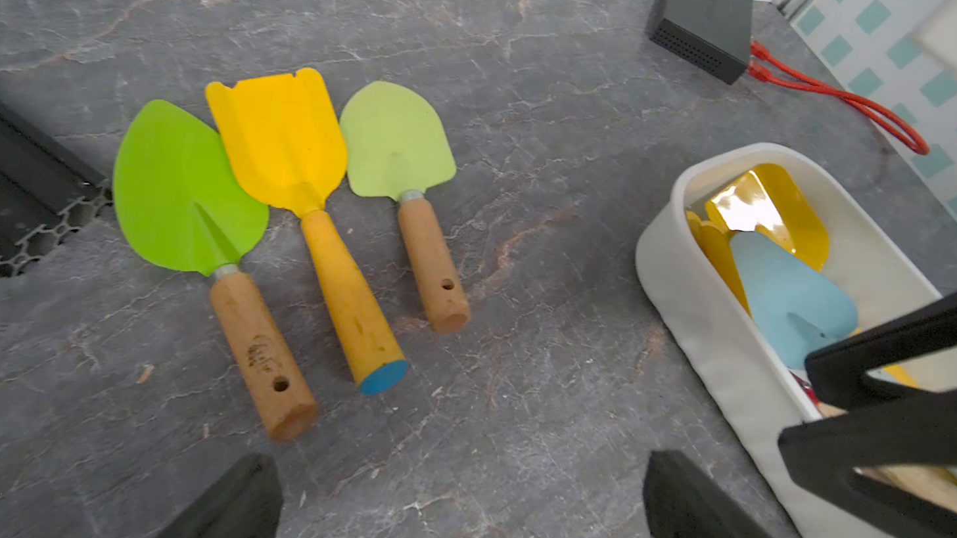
Q: How should the jaws travel relative to themselves to get to the yellow shovel at (276, 115) (centimetres)?
A: 11.5 cm left; 2.1 cm up; 22.1 cm forward
Q: Forward distance along the tool axis, fingertips to the green shovel at (188, 217) (centimetres)?
A: 16.0 cm
Q: Question for the scene: gripper goes 20 cm ahead in its facing direction — is the white storage box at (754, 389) still beyond it?
A: no
Q: Which side of the fingers is the white storage box on, and how far over (centimetres)?
A: 16.4 cm right
Q: Operator question: is the green shovel at (188, 217) to the gripper's left in this view?
A: yes
